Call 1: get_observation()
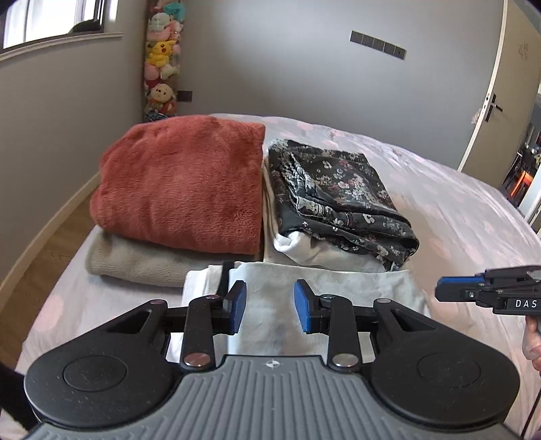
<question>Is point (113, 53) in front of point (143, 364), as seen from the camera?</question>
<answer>no</answer>
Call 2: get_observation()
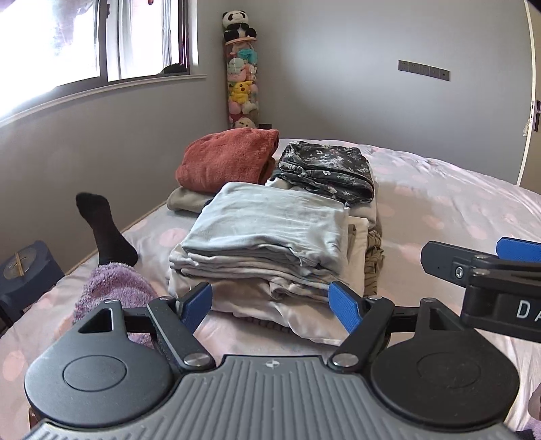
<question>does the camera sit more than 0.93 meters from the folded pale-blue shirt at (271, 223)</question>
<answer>no</answer>
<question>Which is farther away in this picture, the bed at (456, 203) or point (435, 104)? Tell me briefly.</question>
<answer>Point (435, 104), by depth.</answer>
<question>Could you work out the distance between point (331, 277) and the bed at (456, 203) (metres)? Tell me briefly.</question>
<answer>Close to 0.729 meters.</answer>
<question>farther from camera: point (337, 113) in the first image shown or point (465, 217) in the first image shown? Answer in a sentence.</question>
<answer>I think point (337, 113) in the first image shown.</answer>
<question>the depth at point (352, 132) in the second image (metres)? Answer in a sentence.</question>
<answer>Its depth is about 1.924 meters.</answer>
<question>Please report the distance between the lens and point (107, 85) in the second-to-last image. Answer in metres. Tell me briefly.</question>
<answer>Depth: 1.119 meters.</answer>
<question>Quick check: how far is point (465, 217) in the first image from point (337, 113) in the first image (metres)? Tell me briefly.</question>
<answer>About 1.312 meters, straight-line.</answer>
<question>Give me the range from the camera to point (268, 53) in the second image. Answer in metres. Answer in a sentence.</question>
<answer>Its depth is about 1.832 meters.</answer>
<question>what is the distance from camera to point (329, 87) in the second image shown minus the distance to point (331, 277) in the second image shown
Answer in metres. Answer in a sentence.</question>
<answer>It's 1.502 meters farther away.</answer>
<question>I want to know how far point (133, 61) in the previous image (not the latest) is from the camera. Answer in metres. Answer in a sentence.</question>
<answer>The camera is 1.245 meters from point (133, 61) in the previous image (not the latest).</answer>
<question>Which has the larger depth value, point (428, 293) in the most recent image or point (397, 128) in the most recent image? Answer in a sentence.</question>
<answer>Point (397, 128) in the most recent image is further away.</answer>
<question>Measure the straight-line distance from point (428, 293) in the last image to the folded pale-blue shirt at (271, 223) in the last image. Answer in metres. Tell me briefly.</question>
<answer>Roughly 0.341 meters.</answer>
